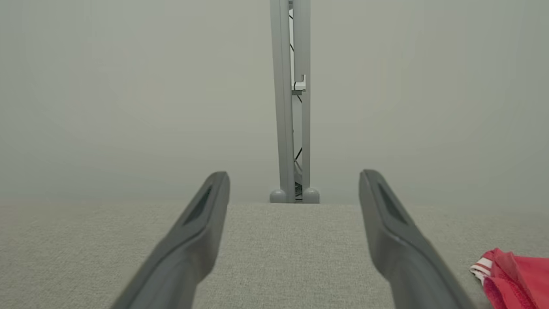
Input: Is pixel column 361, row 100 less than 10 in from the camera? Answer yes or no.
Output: No.
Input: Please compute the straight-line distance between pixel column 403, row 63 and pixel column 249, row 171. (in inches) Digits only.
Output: 15.9
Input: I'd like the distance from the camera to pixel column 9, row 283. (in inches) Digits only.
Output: 12.5
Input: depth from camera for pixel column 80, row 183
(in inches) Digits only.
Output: 31.4
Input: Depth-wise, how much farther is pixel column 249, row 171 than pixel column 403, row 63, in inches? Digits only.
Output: 5.5
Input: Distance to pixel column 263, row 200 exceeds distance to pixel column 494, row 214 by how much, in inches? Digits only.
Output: 14.5
